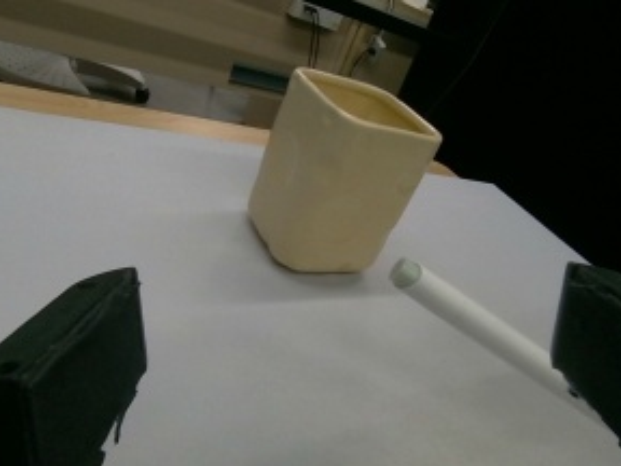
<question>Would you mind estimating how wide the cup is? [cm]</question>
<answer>9.8 cm.</answer>
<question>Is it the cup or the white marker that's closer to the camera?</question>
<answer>The white marker.</answer>
